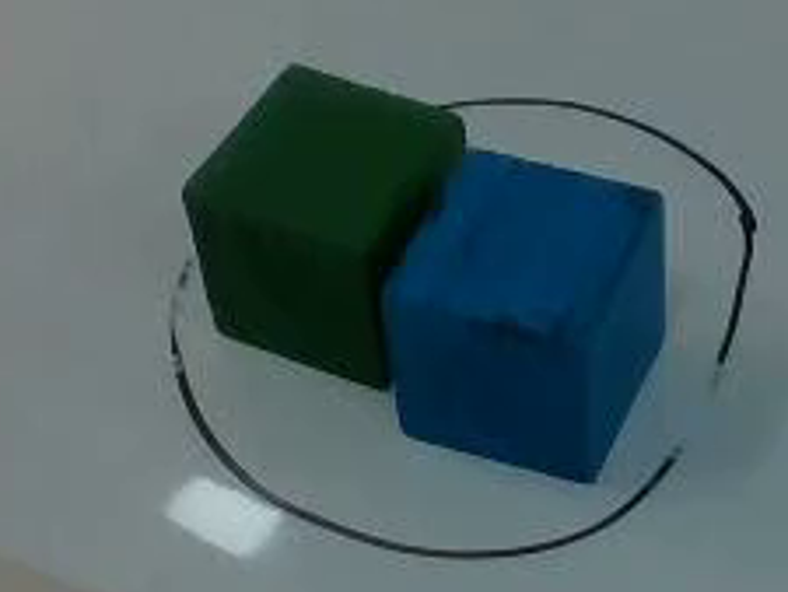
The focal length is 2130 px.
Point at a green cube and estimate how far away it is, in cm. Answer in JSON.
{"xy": [306, 204], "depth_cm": 48.2}
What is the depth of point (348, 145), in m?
0.49
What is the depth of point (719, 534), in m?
0.48
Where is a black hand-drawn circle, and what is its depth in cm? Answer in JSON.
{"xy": [548, 103], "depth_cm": 57.5}
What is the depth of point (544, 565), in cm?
47.4
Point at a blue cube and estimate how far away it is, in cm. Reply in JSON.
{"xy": [530, 285], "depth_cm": 45.8}
